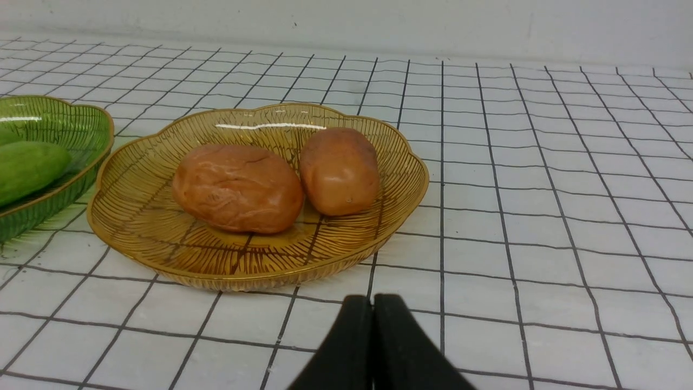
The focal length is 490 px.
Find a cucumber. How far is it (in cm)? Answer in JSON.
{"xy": [34, 161], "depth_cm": 39.5}
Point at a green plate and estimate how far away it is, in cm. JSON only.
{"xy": [76, 126], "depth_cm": 46.9}
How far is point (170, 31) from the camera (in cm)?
76.9
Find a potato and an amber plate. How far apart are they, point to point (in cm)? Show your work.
Potato: at (236, 183), depth ~ 33.5 cm
Amber plate: at (210, 259), depth ~ 35.1 cm
Offset across the image ~ 5.8 cm
Depth offset = 35.1 - 33.5 = 1.6 cm
Total distance = sqrt(offset across the image**2 + depth offset**2) = sqrt(5.8**2 + 1.6**2) = 6.0 cm
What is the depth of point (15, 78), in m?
0.64
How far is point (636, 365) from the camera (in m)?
0.28
